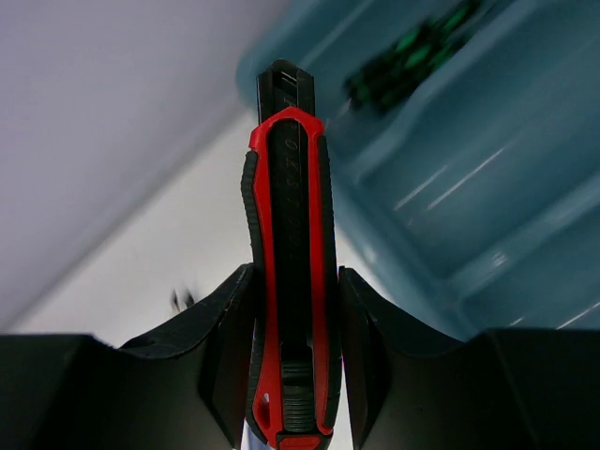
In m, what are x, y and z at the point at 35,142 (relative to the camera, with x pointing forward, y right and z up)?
(0.350, -0.251, 0.078)

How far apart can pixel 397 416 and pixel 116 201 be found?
49.5 cm

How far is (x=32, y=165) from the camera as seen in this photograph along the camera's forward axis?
1.216ft

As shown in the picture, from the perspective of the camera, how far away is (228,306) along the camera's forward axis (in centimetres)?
9.9

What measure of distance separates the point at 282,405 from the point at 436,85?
231mm

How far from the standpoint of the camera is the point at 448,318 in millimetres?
237

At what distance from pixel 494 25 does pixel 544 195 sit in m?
0.13

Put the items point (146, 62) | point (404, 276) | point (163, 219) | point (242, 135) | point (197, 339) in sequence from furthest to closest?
point (163, 219) → point (242, 135) → point (146, 62) → point (404, 276) → point (197, 339)

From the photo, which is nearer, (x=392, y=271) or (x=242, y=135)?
(x=392, y=271)

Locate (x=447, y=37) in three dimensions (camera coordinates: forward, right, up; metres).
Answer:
(0.325, 0.134, 0.165)

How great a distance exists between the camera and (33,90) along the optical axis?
31.0 centimetres

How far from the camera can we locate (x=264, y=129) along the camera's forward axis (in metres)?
0.13

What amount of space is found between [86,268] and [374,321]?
1.716 feet

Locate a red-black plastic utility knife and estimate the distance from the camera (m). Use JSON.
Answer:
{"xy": [286, 234], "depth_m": 0.136}

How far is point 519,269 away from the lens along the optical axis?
261 mm

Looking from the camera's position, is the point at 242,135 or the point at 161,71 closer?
the point at 161,71

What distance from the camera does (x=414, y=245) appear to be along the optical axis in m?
0.30

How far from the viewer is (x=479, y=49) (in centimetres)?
25.2

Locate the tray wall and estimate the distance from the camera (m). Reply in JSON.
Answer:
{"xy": [470, 187], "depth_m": 0.301}
